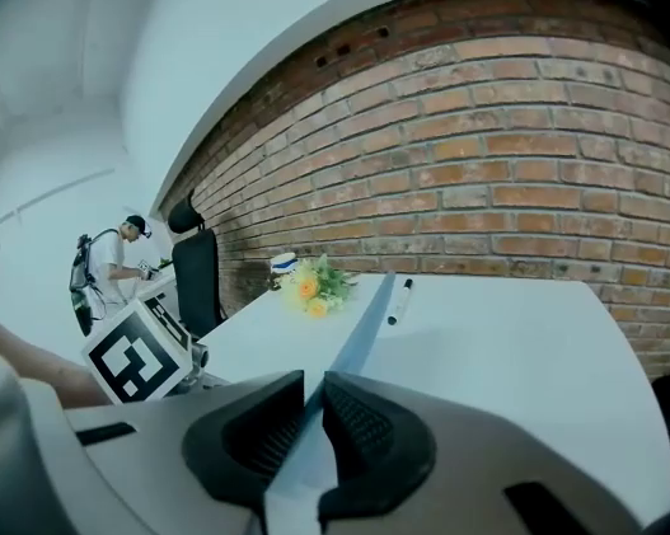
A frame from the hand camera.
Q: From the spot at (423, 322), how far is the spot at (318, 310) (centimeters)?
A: It comes to 19.6 centimeters.
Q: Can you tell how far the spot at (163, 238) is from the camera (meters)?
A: Its depth is about 1.825 meters.
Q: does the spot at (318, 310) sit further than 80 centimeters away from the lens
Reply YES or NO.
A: NO
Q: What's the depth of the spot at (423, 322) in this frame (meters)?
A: The depth is 0.305 meters.
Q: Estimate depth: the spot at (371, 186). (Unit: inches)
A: Its depth is about 20.9 inches.
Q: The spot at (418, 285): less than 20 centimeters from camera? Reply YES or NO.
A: NO
